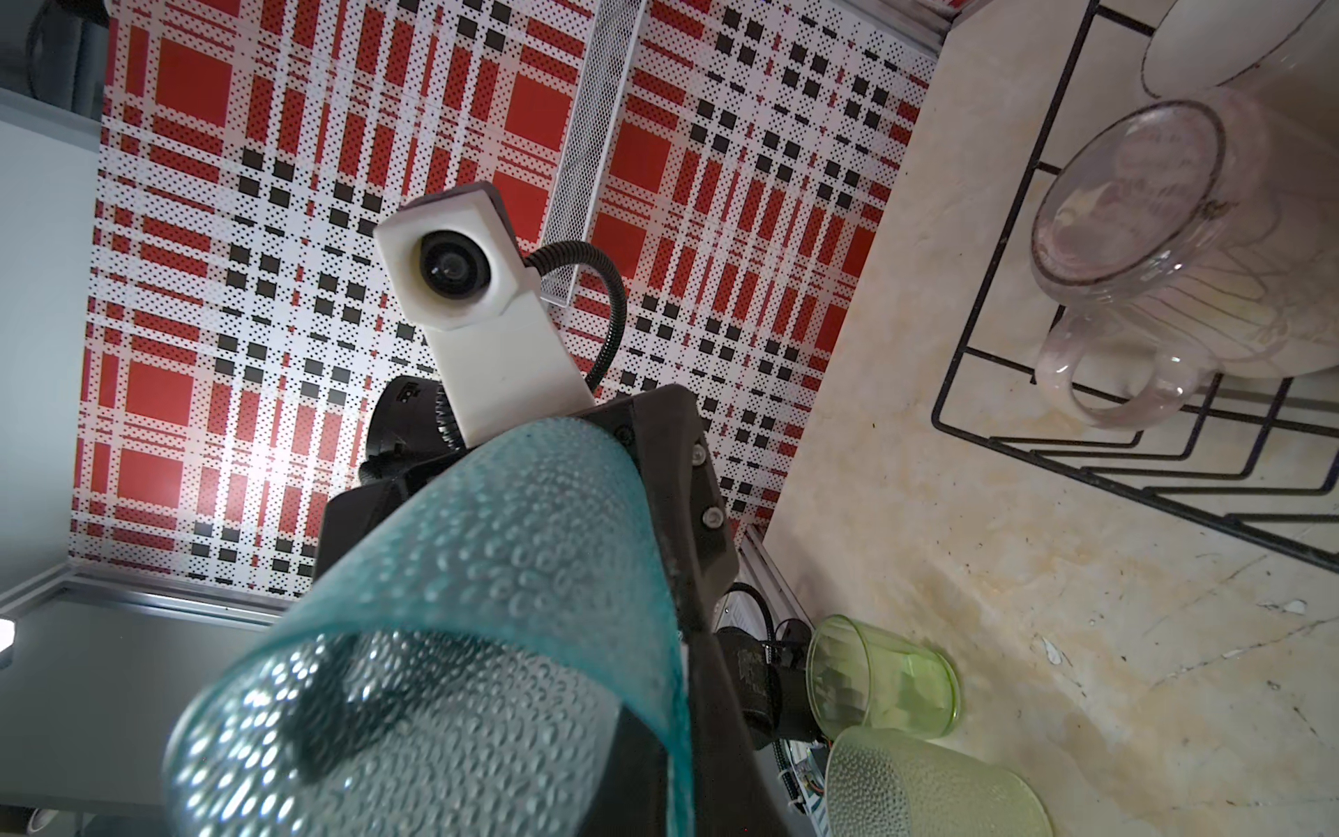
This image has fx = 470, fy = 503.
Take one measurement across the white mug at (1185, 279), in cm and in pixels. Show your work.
Real size ≈ 14.2 cm
Edge pixels: (1185, 98), (1185, 404)
Apparent size = 404 − 98 = 306 px
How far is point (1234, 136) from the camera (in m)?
0.170
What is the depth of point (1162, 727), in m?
0.249
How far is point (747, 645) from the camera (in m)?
0.453
